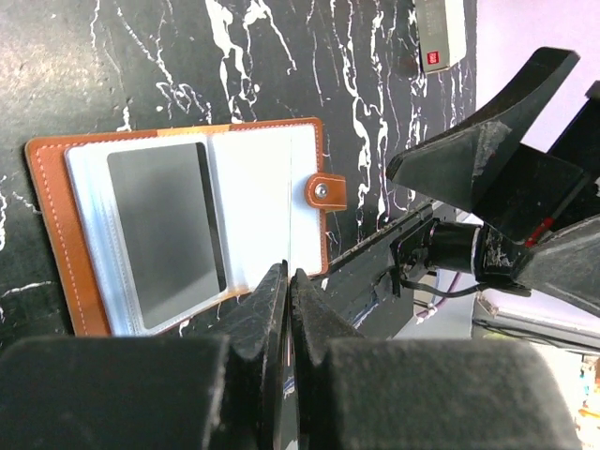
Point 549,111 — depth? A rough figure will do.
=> 58 centimetres, roughly.
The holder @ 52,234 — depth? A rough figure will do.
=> 15 centimetres, roughly.
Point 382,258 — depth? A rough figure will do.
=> 39 centimetres, roughly.
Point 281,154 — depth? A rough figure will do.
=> 22 centimetres, roughly.
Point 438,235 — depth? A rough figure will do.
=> 46 centimetres, roughly.
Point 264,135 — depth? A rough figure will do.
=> 21 centimetres, roughly.
